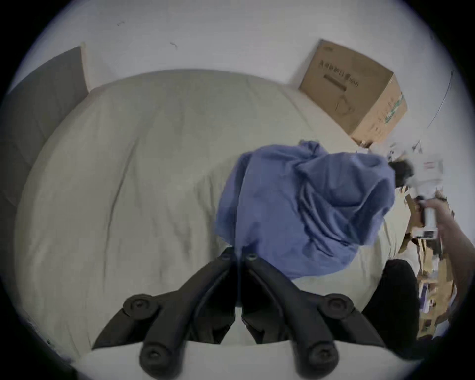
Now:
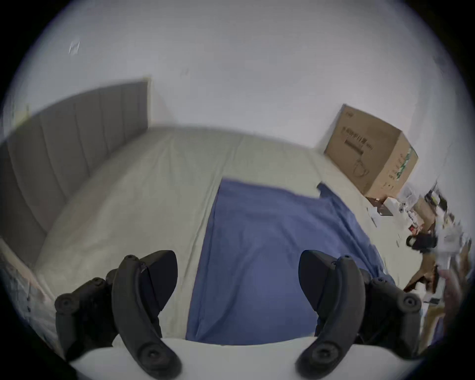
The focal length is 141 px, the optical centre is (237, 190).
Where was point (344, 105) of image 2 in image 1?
[320, 40]
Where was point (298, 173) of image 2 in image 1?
[270, 103]
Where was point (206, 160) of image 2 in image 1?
[143, 103]
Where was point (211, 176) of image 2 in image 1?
[145, 118]
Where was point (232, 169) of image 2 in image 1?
[175, 104]
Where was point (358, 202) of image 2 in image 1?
[346, 141]
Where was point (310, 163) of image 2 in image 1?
[284, 96]
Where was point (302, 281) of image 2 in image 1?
on the gripper
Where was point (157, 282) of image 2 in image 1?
on the gripper
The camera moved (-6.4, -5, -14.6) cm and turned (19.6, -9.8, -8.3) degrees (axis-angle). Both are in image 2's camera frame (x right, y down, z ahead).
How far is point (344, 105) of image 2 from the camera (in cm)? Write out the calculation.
Match in image 1: (320, 40)
Lens distortion: too large to triangulate
Estimated depth ≈ 81.6 cm
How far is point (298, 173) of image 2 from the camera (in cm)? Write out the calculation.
Match in image 1: (270, 103)
Lens distortion: too large to triangulate
Estimated depth ≈ 66.6 cm
